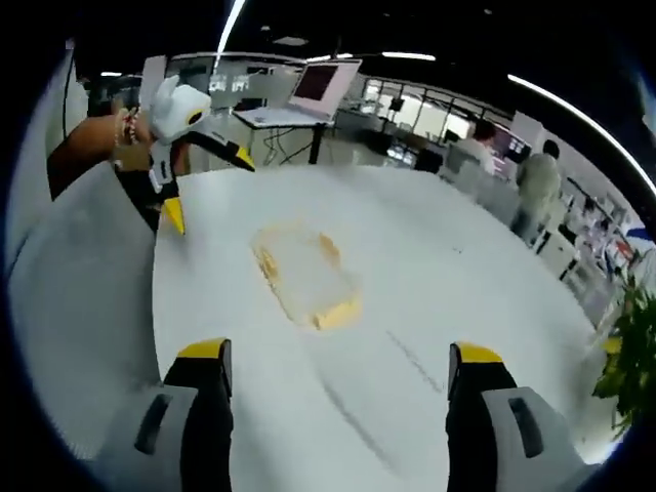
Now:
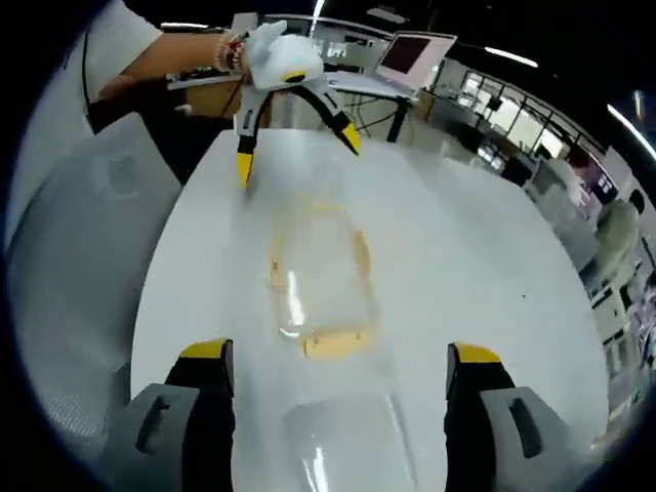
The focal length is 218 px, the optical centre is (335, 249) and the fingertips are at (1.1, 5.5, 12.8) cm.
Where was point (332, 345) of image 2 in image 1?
[334, 314]
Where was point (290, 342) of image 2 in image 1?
[304, 323]
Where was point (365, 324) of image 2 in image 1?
[352, 298]
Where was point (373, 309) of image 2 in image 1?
[353, 285]
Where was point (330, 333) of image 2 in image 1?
[330, 309]
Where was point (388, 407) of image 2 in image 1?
[401, 354]
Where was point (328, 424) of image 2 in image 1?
[353, 383]
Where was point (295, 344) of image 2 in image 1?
[307, 322]
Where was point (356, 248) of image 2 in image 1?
[323, 248]
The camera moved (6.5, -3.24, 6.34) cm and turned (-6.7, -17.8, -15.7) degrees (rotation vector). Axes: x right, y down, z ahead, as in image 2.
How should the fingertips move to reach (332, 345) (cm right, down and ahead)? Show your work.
Match in image 1: (334, 314)
Lens distortion: small
With the camera's turn undone = (334, 314) rotated by (6.7, 17.8, 15.7) degrees = (387, 296)
Disparity in x = 387 - 332 = 55 px
Pixels from centre = 387 - 335 = 52 px
Depth = (focal length * move right - pixels from centre * move ahead) / disparity = (218 * 6.5 - 52 * 6.34) / 55 = (1417 - 329.68) / 55 = 1087.32 / 55 = 19.8 cm
Right of the camera: about -0.3 cm
Down from the camera: about 9.3 cm
From the fingertips = (right, down, depth) - fingertips = (-0.3, 9.3, 19.8) - (1.1, 5.5, 12.8) = (-1.4, 3.8, 7.0) cm
Would closing now pinch that exact spot? no
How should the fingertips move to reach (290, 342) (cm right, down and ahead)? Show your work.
Match in image 1: (304, 323)
Lens distortion: small
With the camera's turn undone = (304, 323) rotated by (6.7, 17.8, 15.7) degrees = (357, 294)
Disparity in x = 357 - 290 = 67 px
Pixels from centre = 357 - 335 = 22 px
Depth = (focal length * move right - pixels from centre * move ahead) / disparity = (218 * 6.5 - 22 * 6.34) / 67 = (1417 - 139.48) / 67 = 1277.52 / 67 = 19.1 cm
Right of the camera: about -4.3 cm
Down from the camera: about 8.9 cm
From the fingertips = (right, down, depth) - fingertips = (-4.3, 8.9, 19.1) - (1.1, 5.5, 12.8) = (-5.4, 3.4, 6.3) cm
Would closing now pinch that exact spot? no
